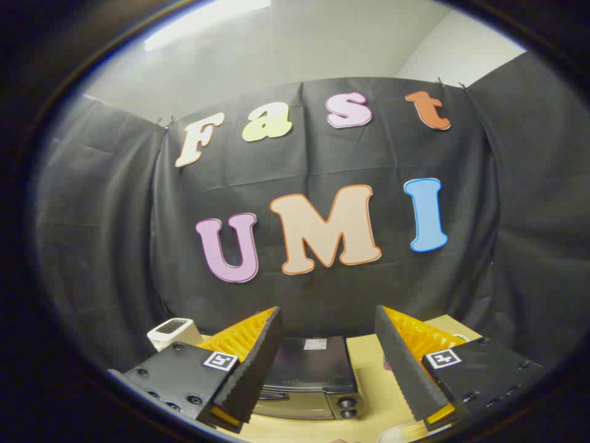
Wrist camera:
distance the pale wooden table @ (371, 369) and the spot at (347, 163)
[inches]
About 33.0 inches, straight-line.
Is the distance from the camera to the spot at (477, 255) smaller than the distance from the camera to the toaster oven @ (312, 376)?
no
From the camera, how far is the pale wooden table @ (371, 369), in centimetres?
Looks like 41.6 centimetres.
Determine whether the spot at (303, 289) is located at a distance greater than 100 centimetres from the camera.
no
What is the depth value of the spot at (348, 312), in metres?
Close to 0.690 metres.
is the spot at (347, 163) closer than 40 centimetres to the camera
no
